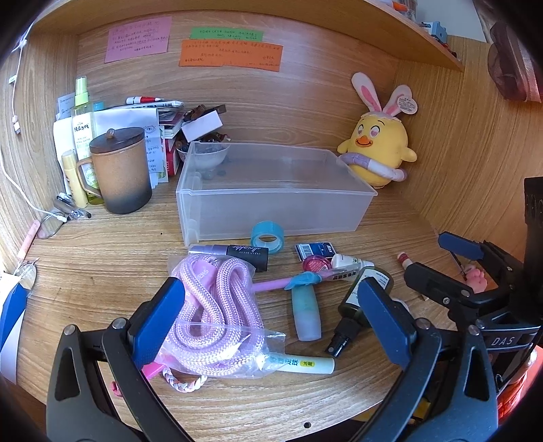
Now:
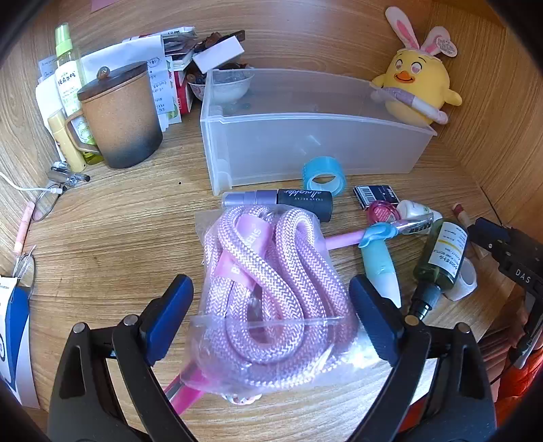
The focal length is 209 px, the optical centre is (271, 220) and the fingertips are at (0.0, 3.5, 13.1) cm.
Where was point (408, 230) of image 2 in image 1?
[332, 277]
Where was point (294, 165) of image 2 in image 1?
[246, 227]
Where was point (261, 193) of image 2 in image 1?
[217, 247]
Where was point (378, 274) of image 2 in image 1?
[301, 310]
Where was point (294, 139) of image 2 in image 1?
[249, 207]
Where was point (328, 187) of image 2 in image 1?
[271, 245]
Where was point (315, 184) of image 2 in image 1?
[261, 242]
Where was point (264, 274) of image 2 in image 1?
[205, 298]
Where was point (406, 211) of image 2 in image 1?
[335, 262]
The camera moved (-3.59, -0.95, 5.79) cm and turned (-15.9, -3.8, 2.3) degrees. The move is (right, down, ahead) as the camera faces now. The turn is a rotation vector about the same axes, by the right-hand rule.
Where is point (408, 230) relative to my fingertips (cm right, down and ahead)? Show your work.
In image 1: (332, 277)
Lens distortion: too large to triangulate
Depth ≈ 14.5 cm
Right of the camera ≈ 11.3 cm
Down from the camera ≈ 0.8 cm
From the fingertips = (right, down, depth) - fingertips = (11.3, 0.8, 14.5) - (0.0, 3.5, 13.1) = (11.3, -2.7, 1.4) cm
Between the fingers? no
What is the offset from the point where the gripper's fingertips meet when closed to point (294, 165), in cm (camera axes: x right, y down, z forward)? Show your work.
In image 1: (246, 227)
Lens distortion: small
Without the rotation = (246, 227) rotated by (15.9, 3.8, -2.3) degrees = (259, 169)
Disparity in x = 259 - 294 = -35 px
Pixels from centre = 259 - 271 = -12 px
Depth = (focal length × move right - pixels from centre × move ahead) / disparity = (209 × (-3.59) - (-12) × 5.79) / (-35) = (-750.31 - (-69.48)) / (-35) = -680.83 / (-35) = 19.5 cm
Right of the camera = (x - centre x) × depth / focal length = (294 - 271) × 19.5 / 209 = 2.1 cm
Down from the camera = (y - centre y) × depth / focal length = (165 - 220) × 19.5 / 209 = -5.1 cm
From the fingertips = (right, down, depth) - fingertips = (2.1, -5.1, 19.5) - (0.0, 3.5, 13.1) = (2.1, -8.6, 6.4) cm
Between the fingers? no
